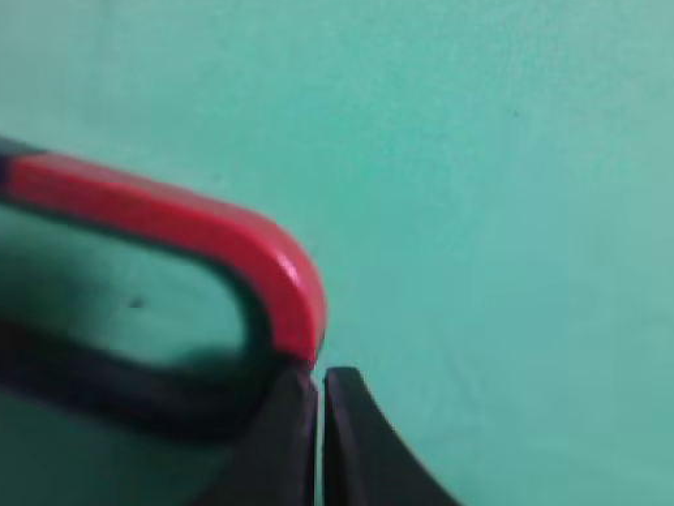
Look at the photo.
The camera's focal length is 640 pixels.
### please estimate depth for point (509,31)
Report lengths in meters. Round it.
0.17 meters

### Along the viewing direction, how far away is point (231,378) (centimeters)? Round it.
21 centimeters

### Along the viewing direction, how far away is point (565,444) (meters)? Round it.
0.21 meters

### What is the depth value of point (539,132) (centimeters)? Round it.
18 centimeters

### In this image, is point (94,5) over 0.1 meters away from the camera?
yes

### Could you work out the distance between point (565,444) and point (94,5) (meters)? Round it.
0.19 meters

